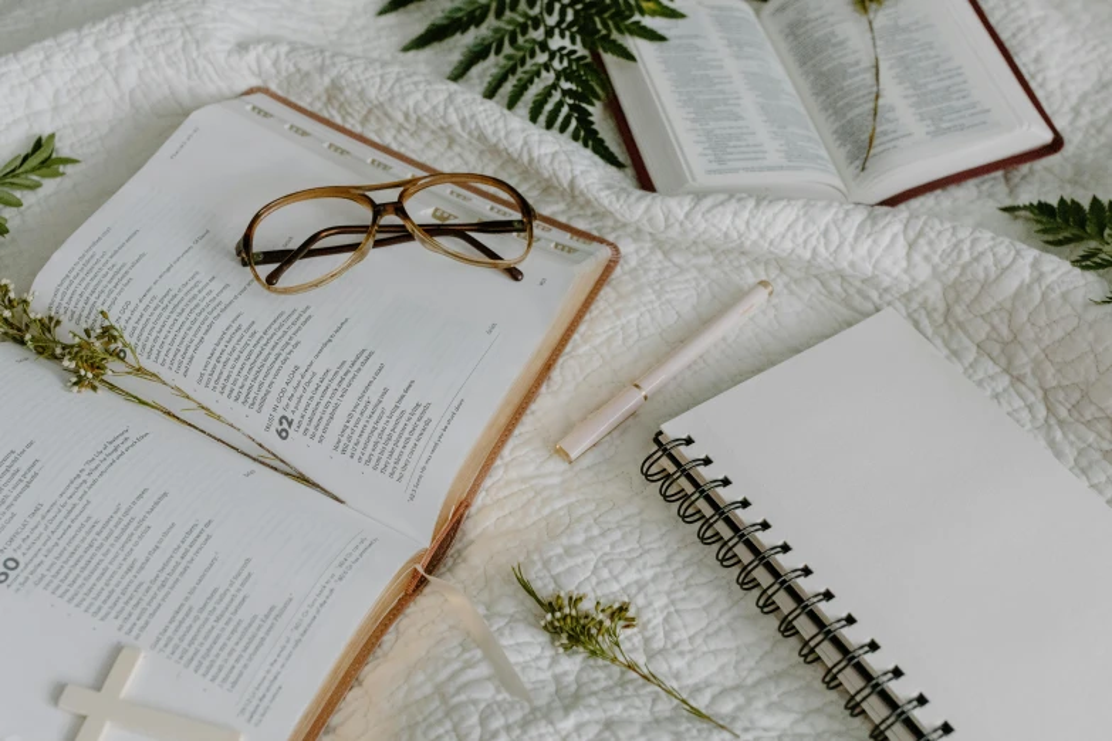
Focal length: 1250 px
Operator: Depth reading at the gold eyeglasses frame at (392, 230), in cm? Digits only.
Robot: 57.7
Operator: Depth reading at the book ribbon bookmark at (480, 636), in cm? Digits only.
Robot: 51.8
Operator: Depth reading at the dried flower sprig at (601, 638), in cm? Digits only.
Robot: 51.3
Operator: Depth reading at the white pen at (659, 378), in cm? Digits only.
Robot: 57.2
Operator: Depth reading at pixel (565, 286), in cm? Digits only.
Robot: 57.1
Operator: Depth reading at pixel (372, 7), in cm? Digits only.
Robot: 69.6
